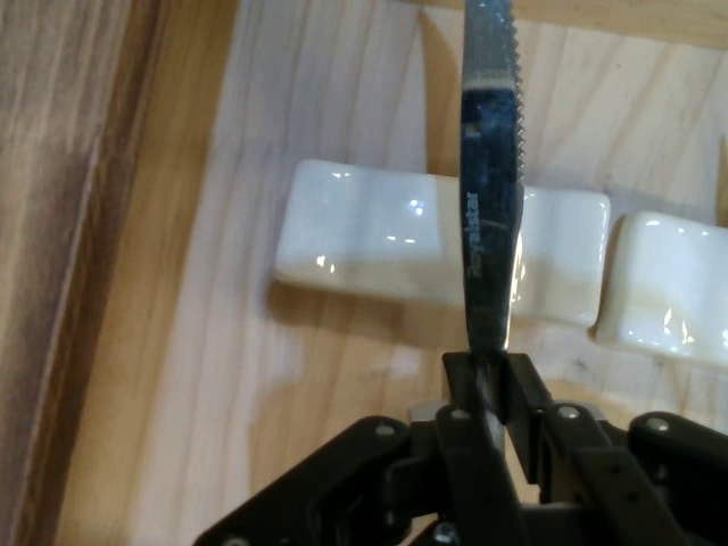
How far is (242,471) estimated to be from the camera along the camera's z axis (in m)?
0.244

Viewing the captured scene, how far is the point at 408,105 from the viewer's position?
24.3cm

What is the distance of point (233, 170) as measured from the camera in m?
0.250

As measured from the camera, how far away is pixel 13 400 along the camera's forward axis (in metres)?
0.142

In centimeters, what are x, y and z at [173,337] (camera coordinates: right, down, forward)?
(-6.9, 2.4, 25.0)

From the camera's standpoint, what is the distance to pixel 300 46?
0.817 feet

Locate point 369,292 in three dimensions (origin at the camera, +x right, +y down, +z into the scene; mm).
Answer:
(1, 7, 224)

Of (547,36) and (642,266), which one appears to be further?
(547,36)

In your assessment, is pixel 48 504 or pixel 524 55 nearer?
pixel 48 504

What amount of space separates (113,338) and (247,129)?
91 millimetres

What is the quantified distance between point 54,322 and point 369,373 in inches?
4.74

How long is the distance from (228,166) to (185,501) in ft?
0.397

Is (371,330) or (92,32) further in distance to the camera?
(371,330)

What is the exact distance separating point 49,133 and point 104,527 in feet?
0.539

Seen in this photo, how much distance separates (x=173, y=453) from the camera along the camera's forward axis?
248 millimetres

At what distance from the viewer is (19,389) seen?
0.141m

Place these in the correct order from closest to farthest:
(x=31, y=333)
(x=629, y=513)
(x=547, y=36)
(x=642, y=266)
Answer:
1. (x=629, y=513)
2. (x=31, y=333)
3. (x=642, y=266)
4. (x=547, y=36)

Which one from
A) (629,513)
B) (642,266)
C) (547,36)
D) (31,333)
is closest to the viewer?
(629,513)

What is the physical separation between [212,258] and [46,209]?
108mm

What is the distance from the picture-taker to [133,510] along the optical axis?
0.249 meters

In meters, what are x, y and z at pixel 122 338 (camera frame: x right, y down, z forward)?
(-0.089, 0.024, 0.253)

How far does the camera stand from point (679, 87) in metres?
0.230

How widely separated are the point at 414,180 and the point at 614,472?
0.132 meters
